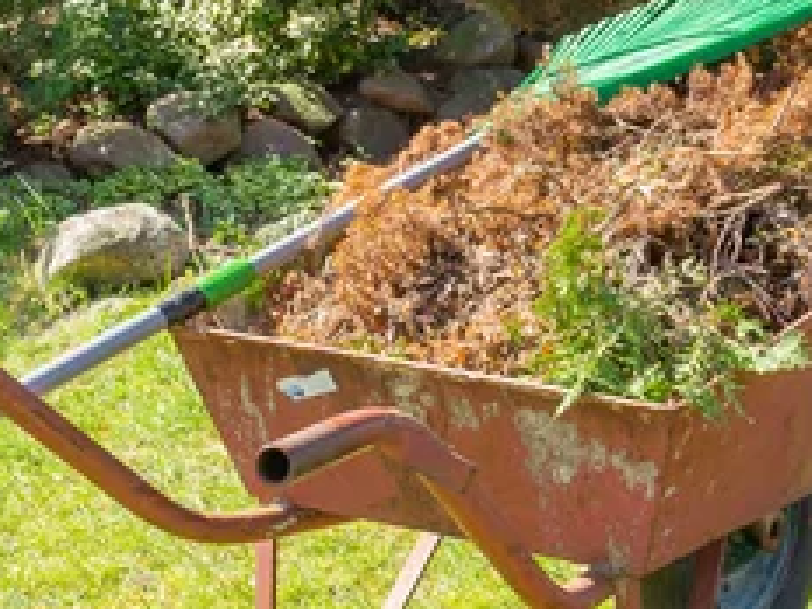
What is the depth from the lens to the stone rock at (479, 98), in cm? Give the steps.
Edges: (440, 121), (521, 72)
True size across the line of sight: about 31.6 cm
Size in the image = sqrt((521 - 440)^2 + (121 - 72)^2) = 95 px
Focal length: about 2540 px
Depth = focal length * true size / size in the image = 2540 * 31.6 / 95 = 844.9 cm
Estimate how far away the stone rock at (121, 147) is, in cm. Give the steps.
Edges: (67, 159), (172, 149)
True size across the line of sight: about 32.8 cm
Size in the image = sqrt((172 - 67)^2 + (159 - 149)^2) = 105 px
Depth = focal length * true size / size in the image = 2540 * 32.8 / 105 = 793.4 cm
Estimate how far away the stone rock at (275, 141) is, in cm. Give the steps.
Edges: (240, 146), (320, 154)
True size across the line of sight: about 25.7 cm
Size in the image = sqrt((320 - 240)^2 + (154 - 146)^2) = 80 px
Depth = focal length * true size / size in the image = 2540 * 25.7 / 80 = 816.0 cm
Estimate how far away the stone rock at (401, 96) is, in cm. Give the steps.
Edges: (359, 81), (436, 110)
True size across the line of sight: about 27.1 cm
Size in the image = sqrt((436 - 359)^2 + (110 - 81)^2) = 82 px
Depth = focal length * true size / size in the image = 2540 * 27.1 / 82 = 839.4 cm
